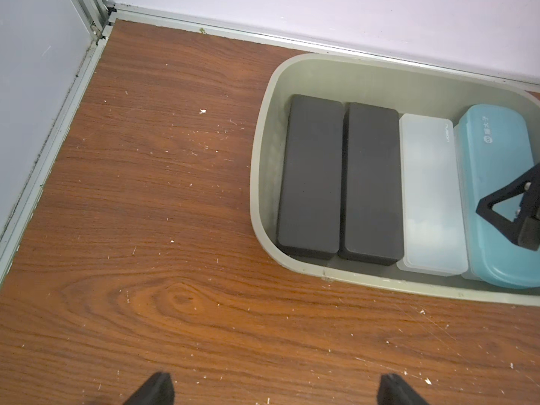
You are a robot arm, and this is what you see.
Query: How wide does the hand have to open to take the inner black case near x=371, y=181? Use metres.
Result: 0.069 m
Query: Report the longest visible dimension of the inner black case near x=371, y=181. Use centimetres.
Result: 19.5 cm
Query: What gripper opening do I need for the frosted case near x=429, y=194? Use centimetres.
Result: 7.1 cm
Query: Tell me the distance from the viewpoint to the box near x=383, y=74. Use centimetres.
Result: 32.1 cm
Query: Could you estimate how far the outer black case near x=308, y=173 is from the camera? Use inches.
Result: 11.7 in
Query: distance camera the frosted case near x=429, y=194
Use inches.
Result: 11.8 in
